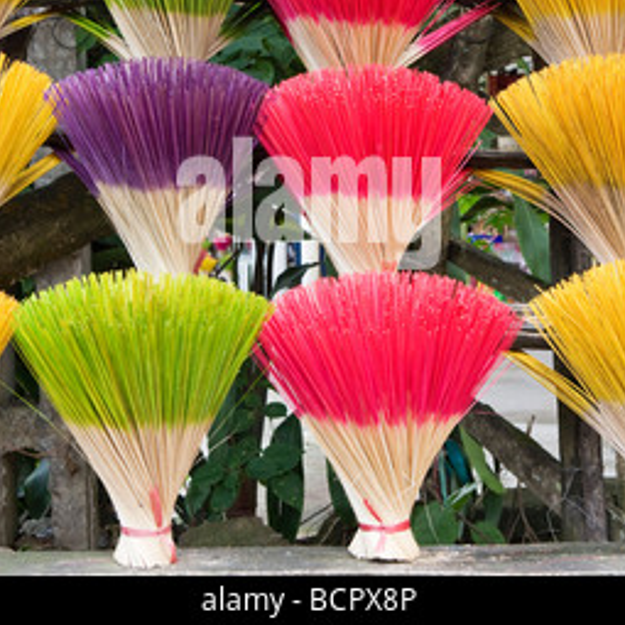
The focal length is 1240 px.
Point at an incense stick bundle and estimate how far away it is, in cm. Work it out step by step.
Position in the image: (140, 383)
Opposite edges: (138, 273), (143, 567)
Apparent size = √((143 − 138)² + (567 − 273)²) = 294 px
True size ≈ 36.0 cm
Distance = focal length × true size ÷ apparent size = 1240 × 36.0 ÷ 294 = 151.8 cm
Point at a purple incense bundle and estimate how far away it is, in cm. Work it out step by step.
Position in the image: (160, 150)
Opposite edges: (145, 60), (177, 273)
Apparent size = √((177 − 145)² + (273 − 60)²) = 215 px
True size ≈ 29.3 cm
Distance = focal length × true size ÷ apparent size = 1240 × 29.3 ÷ 215 = 169.0 cm
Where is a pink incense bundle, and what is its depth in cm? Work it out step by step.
Position in the image: (383, 383)
Opposite edges: (366, 557), (395, 275)
Apparent size = √((395 − 366)² + (557 − 275)²) = 283 px
True size ≈ 34.9 cm
Distance = focal length × true size ÷ apparent size = 1240 × 34.9 ÷ 283 = 152.9 cm
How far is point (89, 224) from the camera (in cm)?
202.4
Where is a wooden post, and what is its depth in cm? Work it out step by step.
Position in the image: (574, 430)
Opposite edges: (557, 221), (587, 540)
Apparent size = √((587 − 557)² + (540 − 221)²) = 320 px
True size ≈ 48.8 cm
Distance = focal length × true size ÷ apparent size = 1240 × 48.8 ÷ 320 = 189.1 cm
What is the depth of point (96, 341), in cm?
148.8
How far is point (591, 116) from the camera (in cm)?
166.1
